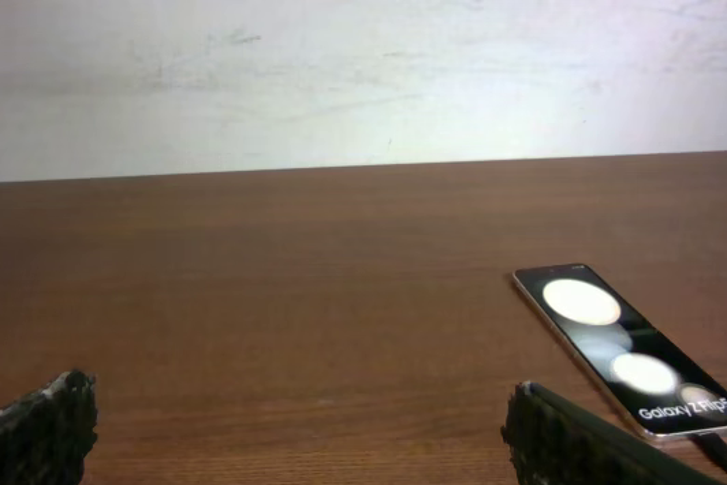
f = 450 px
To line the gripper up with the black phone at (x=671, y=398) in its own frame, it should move 23.2 cm to the right and 13.8 cm down.
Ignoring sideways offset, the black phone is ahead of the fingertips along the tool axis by 13.9 cm.
